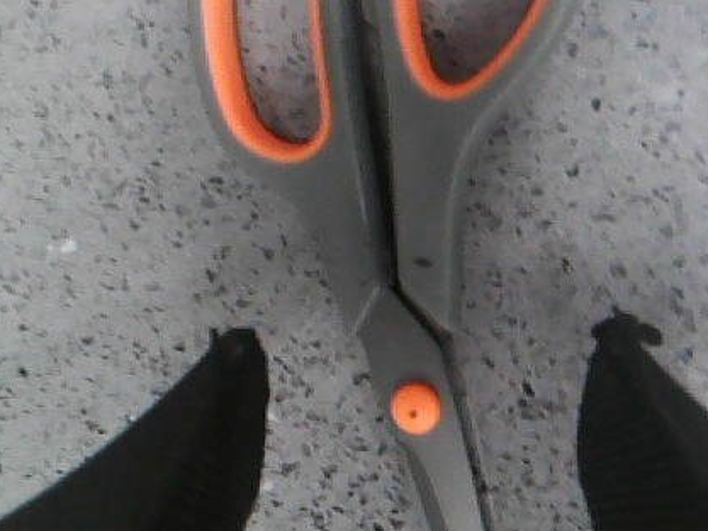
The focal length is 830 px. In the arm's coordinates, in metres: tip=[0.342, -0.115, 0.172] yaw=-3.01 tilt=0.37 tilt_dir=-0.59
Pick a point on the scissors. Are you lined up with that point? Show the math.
Scissors: pixel (389, 248)
Spot straight below the gripper: (495, 290)
Offset right in the picture ≈ -0.021 m
Offset up in the picture ≈ 0.008 m
Picture right, in the arm's axes = (cos(yaw), sin(yaw)) = (cos(-3.01), sin(-3.01)) = (-0.991, -0.131)
Picture up, in the arm's axes = (-sin(yaw), cos(yaw)) = (0.131, -0.991)
Move = offset right × picture right + offset up × picture up = -0.021 × (-0.991, -0.131) + 0.008 × (0.131, -0.991) = (0.022, -0.005) m
Target = tip + move = (0.342, -0.115) + (0.022, -0.005) = (0.364, -0.120) m
Distance to move = √(0.022² + (-0.005)²) = 0.023 m
Lined up (within 0.02 m)? 0.023 ≥ 0.02, so no
